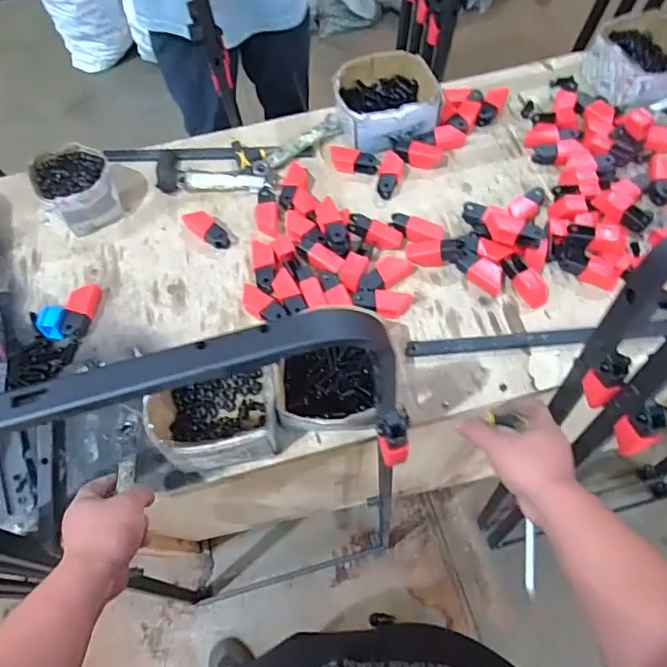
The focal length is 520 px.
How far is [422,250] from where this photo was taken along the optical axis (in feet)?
2.682

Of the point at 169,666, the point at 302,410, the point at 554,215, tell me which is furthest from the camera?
the point at 169,666

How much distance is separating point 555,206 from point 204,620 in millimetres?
1239

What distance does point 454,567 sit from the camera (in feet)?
4.442

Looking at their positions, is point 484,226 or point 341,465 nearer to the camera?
point 484,226

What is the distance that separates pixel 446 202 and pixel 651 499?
109.1cm

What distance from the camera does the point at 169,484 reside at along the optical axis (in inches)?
27.09

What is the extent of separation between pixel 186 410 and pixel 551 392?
516mm

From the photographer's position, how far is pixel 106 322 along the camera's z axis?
79.9 centimetres

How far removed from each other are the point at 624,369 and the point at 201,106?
1130 millimetres

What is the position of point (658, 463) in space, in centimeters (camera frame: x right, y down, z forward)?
(88.8, 35.5, 141.9)

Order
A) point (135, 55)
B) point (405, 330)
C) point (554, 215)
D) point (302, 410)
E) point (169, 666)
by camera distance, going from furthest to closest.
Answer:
point (135, 55)
point (169, 666)
point (554, 215)
point (405, 330)
point (302, 410)

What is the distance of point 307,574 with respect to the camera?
1328mm

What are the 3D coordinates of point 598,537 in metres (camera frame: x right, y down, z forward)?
(0.218, 0.168, 0.427)

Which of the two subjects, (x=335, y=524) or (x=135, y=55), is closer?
(x=335, y=524)

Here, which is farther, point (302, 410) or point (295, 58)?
point (295, 58)

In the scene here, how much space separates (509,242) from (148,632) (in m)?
1.248

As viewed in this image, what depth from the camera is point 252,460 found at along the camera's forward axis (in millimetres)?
678

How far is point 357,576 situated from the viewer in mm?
1327

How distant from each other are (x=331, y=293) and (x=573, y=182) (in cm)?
46.9

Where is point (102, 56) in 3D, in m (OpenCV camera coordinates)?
(-1.070, -1.286, 2.409)

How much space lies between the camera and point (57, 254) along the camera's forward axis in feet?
2.828

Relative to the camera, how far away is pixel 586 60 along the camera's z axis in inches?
40.61
